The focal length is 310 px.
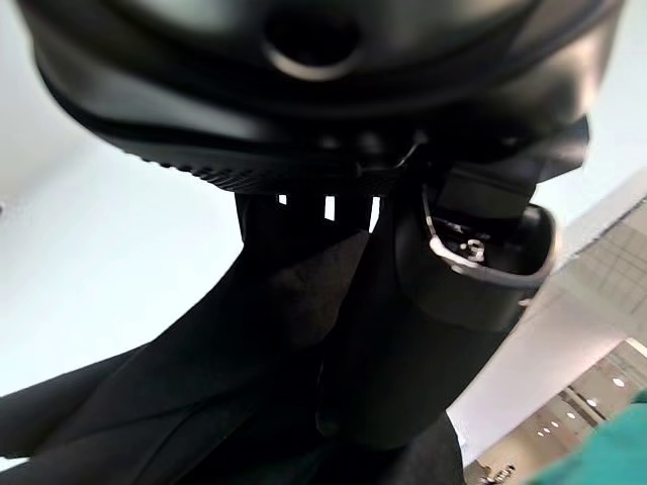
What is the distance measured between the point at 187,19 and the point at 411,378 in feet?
0.251

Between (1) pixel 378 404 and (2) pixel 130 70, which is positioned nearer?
(2) pixel 130 70

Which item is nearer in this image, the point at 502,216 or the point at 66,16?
the point at 66,16

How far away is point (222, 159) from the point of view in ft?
0.199

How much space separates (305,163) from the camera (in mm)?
60

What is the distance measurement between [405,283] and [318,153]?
0.100ft

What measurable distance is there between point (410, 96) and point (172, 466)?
116 millimetres

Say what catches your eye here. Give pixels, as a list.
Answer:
- black cloth (243, 403)

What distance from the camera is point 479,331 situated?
62 mm

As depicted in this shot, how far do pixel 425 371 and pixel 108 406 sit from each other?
0.116 meters

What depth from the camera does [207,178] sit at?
0.073 meters

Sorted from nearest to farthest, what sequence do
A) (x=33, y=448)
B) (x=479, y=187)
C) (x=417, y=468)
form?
(x=479, y=187) < (x=417, y=468) < (x=33, y=448)

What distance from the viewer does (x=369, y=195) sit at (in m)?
0.077

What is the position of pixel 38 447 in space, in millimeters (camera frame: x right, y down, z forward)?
(-131, 84, 131)

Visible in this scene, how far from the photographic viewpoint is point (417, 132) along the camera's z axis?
54 mm

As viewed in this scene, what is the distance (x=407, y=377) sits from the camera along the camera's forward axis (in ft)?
0.233

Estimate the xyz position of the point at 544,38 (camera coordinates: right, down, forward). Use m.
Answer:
(0.027, -0.029, 0.040)

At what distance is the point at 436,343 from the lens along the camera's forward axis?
6.4cm
